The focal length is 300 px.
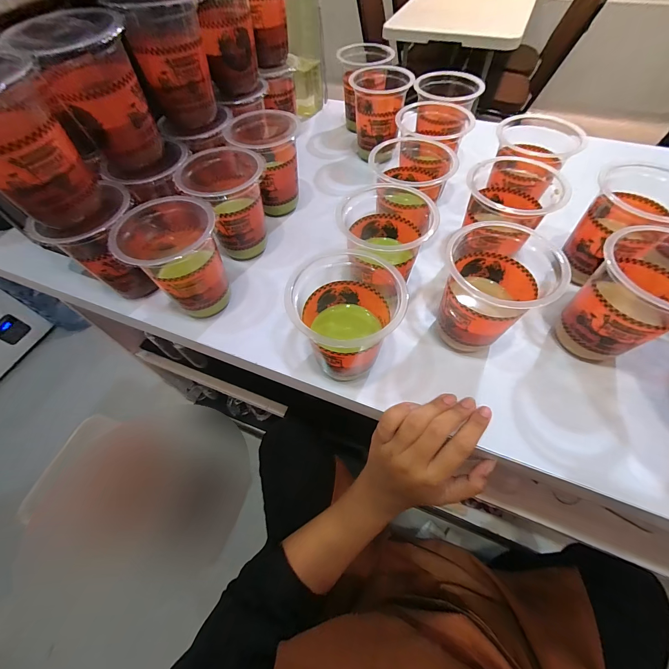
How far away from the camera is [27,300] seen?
122.2cm

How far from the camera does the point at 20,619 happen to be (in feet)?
3.228

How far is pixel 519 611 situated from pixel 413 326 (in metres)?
0.514

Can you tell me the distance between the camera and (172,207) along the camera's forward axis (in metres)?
0.311

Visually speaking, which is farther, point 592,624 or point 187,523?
point 187,523

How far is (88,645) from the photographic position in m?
1.004

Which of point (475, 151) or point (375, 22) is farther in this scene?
point (375, 22)

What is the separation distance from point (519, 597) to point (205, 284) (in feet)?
2.228

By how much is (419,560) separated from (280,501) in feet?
0.921

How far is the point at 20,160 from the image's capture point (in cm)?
22.0

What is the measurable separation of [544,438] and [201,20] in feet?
1.852

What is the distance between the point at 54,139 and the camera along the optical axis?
0.232 metres

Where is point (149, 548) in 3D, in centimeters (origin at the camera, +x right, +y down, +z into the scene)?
(-69.7, 80.6, 113.1)

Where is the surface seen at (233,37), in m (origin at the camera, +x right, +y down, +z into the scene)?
(-0.120, -0.353, 0.357)

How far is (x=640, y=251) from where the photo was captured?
288mm

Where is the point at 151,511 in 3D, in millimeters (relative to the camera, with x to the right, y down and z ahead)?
(-703, 680, 1154)

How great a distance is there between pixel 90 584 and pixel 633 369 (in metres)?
1.601

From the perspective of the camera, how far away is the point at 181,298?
303 mm

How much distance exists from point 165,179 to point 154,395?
107.2cm

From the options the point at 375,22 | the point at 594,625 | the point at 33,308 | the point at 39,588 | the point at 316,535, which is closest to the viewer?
the point at 316,535

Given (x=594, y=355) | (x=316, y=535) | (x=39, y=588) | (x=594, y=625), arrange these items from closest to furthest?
(x=594, y=355)
(x=316, y=535)
(x=594, y=625)
(x=39, y=588)

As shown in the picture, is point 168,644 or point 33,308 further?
point 33,308

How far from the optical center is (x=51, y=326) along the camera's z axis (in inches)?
53.65
